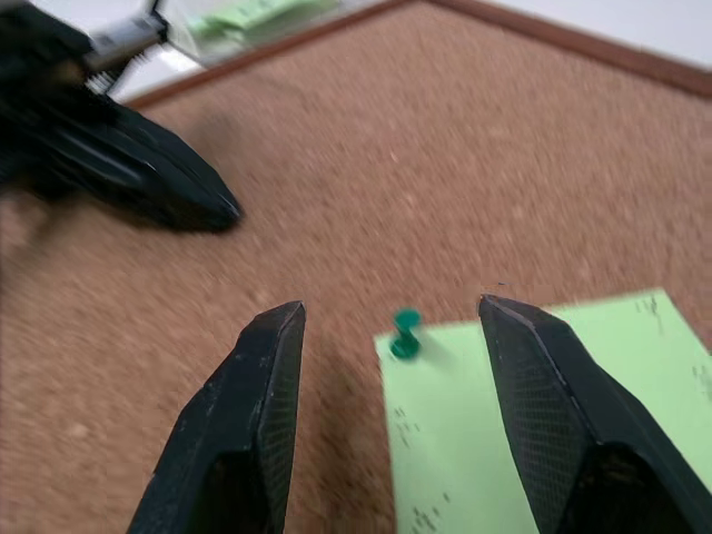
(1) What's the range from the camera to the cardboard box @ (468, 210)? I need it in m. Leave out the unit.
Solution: can't see any cardboard box
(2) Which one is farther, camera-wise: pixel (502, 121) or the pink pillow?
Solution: not in the image
(3) How far does pixel (340, 385) lie from the point of view of this shot? I need it in m. Leave out the unit.
Solution: 0.111
(4) Check whether pixel (198, 46) lies at a greater depth than pixel (477, 280).
Solution: yes
